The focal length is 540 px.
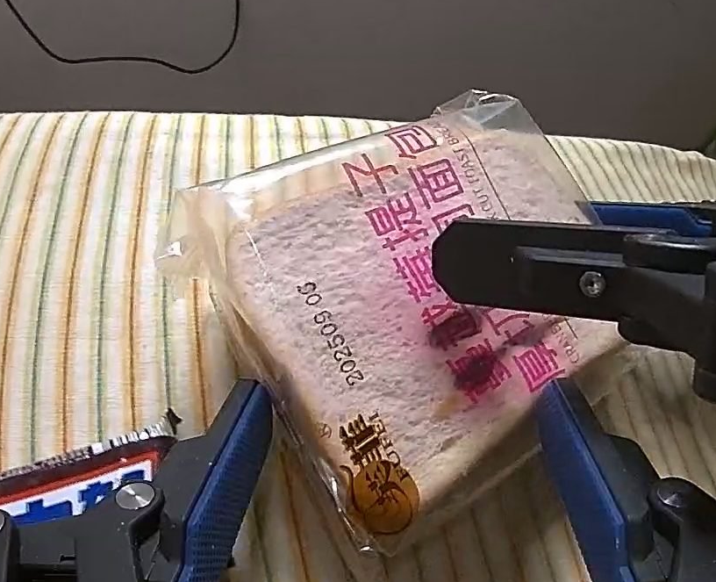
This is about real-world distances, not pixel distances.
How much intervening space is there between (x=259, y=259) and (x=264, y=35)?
1.478 ft

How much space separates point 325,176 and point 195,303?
0.057 m

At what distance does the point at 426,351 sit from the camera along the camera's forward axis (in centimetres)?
11.7

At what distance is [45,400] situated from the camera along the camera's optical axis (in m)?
0.123

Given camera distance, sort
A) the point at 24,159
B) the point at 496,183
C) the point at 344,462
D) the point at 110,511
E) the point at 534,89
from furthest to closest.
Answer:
1. the point at 534,89
2. the point at 24,159
3. the point at 496,183
4. the point at 344,462
5. the point at 110,511

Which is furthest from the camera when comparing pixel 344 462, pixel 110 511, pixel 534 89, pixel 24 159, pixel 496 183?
pixel 534 89

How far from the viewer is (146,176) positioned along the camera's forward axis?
17.0cm

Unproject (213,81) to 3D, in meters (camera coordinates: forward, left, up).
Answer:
(0.508, 0.151, 0.210)

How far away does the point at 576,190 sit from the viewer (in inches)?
5.92

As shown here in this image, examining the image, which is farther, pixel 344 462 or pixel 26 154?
pixel 26 154

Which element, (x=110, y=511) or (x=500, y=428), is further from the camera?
(x=500, y=428)

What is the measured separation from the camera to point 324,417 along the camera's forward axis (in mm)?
105

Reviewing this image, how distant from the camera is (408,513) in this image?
10.5 centimetres

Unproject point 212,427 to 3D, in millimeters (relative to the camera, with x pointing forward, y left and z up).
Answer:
(102, 29, -27)

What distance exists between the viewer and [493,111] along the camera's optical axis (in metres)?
0.150

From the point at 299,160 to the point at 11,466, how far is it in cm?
10.7

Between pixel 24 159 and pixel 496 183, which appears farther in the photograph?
pixel 24 159

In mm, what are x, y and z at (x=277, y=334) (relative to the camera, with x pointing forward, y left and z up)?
(110, 16, -9)

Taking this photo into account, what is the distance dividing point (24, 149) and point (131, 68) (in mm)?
354

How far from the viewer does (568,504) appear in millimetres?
94

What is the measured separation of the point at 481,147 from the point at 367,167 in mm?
37

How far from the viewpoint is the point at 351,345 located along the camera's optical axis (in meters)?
0.113

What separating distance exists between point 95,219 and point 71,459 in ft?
0.271
